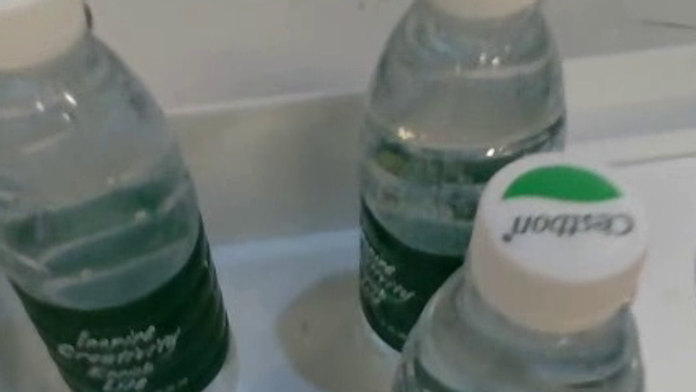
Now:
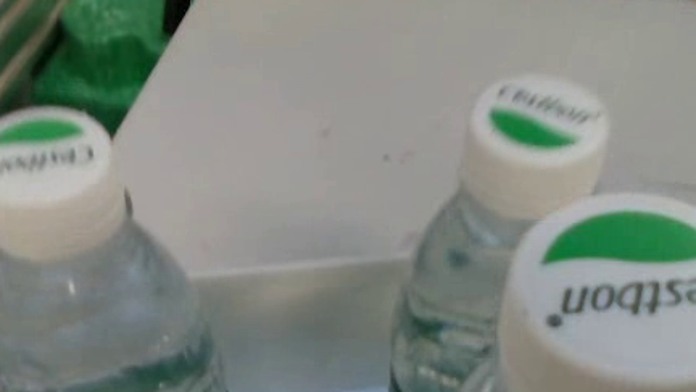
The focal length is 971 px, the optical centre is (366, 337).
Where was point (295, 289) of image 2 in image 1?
[267, 125]
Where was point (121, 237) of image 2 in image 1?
[84, 50]
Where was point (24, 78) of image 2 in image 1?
out of view
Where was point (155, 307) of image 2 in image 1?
[123, 124]
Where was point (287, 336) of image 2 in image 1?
[262, 175]
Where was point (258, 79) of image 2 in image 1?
out of view
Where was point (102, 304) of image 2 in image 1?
[70, 118]
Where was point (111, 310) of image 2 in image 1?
[80, 125]
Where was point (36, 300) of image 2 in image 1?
[5, 114]
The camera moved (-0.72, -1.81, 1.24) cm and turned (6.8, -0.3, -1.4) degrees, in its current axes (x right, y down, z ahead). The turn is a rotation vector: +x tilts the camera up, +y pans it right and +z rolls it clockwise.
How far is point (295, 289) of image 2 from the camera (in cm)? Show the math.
In image 1: (267, 125)
Lens distortion: small
Corrected for the turn = (267, 125) rotated by (-6.8, 0.3, 1.4) degrees = (278, 241)
Shift in y = 241 − 289 = -48 px
Pixels from centre = 241 − 337 = -96 px
Depth = (focal length × move down − pixels from centre × move ahead) ÷ shift = (971 × (-1.81) − (-96) × 1.24) ÷ (-48) = (-1757.51 − (-119.04)) ÷ (-48) = -1638.47 ÷ (-48) = 34.1 cm
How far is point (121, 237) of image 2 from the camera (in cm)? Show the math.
In image 1: (84, 50)
Lens distortion: small
Corrected for the turn = (84, 50) rotated by (-6.8, 0.3, 1.4) degrees = (103, 165)
Shift in y = 165 − 237 = -72 px
Pixels from centre = 165 − 337 = -172 px
Depth = (focal length × move down − pixels from centre × move ahead) ÷ shift = (971 × (-1.81) − (-172) × 1.24) ÷ (-72) = (-1757.51 − (-213.28)) ÷ (-72) = -1544.23 ÷ (-72) = 21.4 cm
